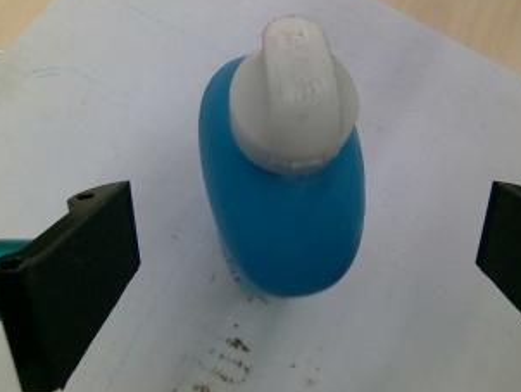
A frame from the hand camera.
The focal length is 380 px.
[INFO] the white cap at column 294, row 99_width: 1.2 in
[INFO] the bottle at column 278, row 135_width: 1.9 in
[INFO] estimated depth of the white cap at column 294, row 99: 3.3 in
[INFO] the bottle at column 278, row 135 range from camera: 3.4 in
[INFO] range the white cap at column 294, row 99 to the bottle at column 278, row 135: 0.3 in
